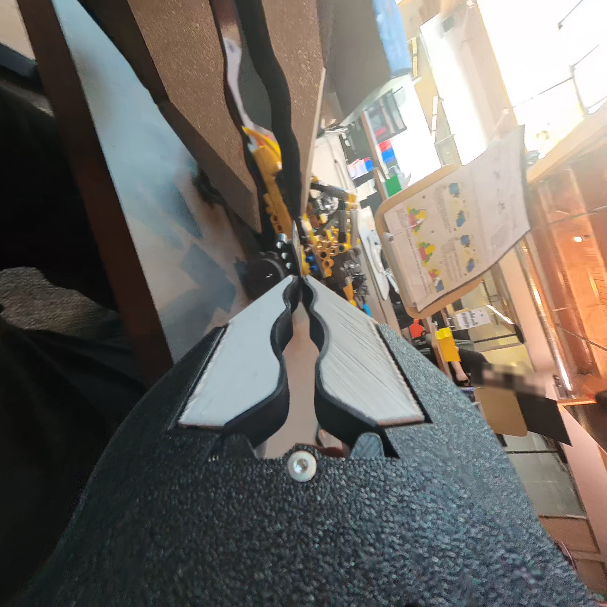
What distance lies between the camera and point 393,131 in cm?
250.3

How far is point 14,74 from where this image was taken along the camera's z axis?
68.2 cm

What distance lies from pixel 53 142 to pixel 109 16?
0.260m

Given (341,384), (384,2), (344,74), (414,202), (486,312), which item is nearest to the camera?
(341,384)

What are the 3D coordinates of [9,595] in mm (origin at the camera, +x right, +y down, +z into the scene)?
(-176, 175, 153)

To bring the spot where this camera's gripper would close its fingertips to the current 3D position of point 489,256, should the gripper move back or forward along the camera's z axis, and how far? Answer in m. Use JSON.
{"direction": "forward", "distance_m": 0.527}

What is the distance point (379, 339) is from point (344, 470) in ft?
0.160

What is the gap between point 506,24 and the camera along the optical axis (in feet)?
15.560

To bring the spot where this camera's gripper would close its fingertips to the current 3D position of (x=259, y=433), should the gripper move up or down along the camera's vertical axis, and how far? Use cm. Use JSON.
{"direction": "down", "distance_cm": 5.0}

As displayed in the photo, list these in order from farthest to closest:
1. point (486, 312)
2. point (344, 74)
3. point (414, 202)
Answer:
point (486, 312)
point (414, 202)
point (344, 74)

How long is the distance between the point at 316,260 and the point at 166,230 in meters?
0.105

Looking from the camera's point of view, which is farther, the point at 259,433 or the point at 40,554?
the point at 40,554

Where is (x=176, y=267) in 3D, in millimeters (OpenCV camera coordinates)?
(-77, -22, 154)

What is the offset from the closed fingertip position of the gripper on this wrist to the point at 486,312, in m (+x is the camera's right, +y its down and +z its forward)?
(2.961, 0.165, 3.962)

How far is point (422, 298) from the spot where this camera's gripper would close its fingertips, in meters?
0.603

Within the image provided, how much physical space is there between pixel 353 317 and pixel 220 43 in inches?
4.25

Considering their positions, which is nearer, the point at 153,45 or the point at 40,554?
the point at 153,45

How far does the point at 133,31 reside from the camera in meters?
0.076

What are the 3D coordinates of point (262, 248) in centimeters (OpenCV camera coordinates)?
(-3.5, -4.7, 21.6)

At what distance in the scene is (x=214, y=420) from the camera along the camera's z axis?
64mm

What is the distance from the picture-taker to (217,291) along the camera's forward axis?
17.7cm

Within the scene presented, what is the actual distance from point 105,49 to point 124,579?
0.797 feet

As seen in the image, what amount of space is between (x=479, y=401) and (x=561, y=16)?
7101 millimetres

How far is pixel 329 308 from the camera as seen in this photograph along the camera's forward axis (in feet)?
0.350

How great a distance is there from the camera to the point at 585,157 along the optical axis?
13.232 ft

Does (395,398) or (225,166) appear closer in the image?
(395,398)

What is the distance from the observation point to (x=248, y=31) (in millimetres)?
99
